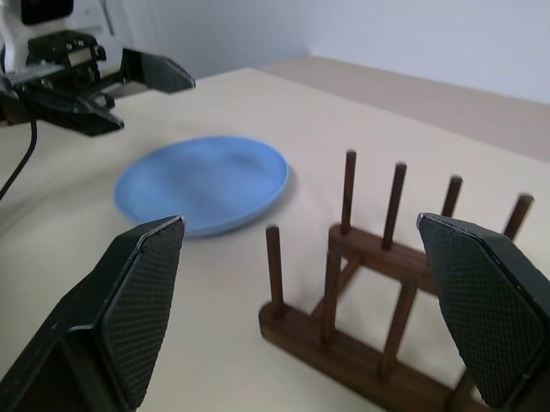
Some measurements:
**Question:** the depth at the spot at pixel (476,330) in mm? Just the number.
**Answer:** 74

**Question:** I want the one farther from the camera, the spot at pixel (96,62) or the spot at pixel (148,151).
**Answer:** spot at pixel (148,151)

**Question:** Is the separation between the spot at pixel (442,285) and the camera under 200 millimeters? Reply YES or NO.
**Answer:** YES.

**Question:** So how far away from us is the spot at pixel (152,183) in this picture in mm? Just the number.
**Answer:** 403

